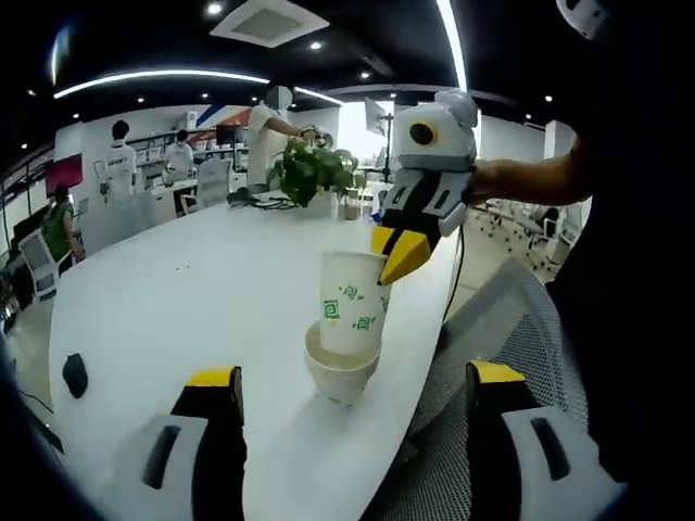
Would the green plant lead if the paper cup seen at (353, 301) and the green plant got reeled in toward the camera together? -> No
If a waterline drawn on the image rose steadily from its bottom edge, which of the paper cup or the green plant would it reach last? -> The green plant
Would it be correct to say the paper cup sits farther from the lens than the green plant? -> No
